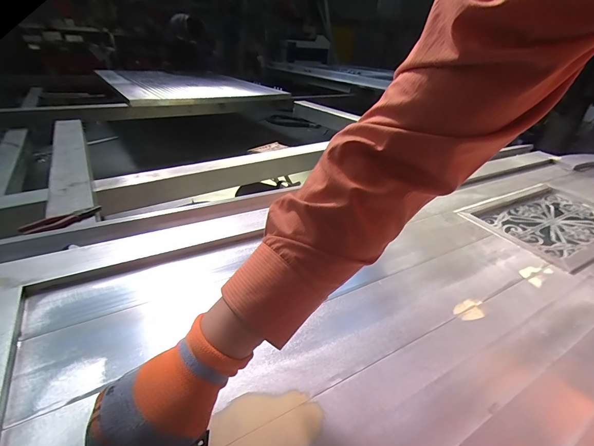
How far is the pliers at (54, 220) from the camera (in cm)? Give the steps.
Edges: (18, 231), (99, 211)
True size parallel to the image plane: about 18.2 cm
Size in pixels = sqrt((99 - 18)^2 + (231 - 211)^2) = 83 px
Focal length: about 310 px
Depth = focal length * true size / size in pixels = 310 * 18.2 / 83 = 68.0 cm
